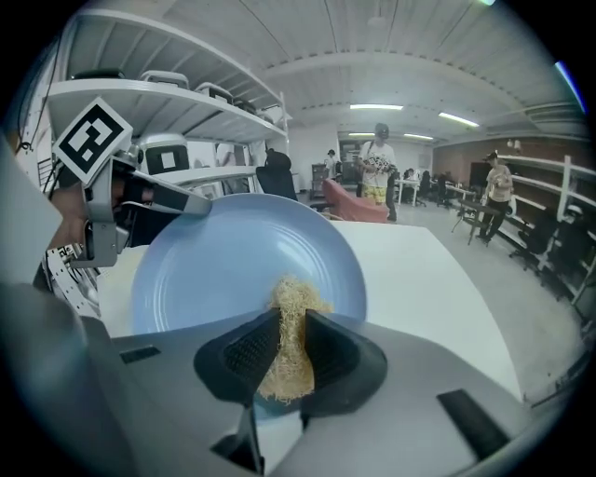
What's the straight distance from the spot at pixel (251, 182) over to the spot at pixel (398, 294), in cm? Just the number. 200.1
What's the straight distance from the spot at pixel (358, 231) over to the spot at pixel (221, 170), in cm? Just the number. 77.6
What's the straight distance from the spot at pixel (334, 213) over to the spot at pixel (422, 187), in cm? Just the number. 454.8
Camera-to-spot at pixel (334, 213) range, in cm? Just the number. 145.9
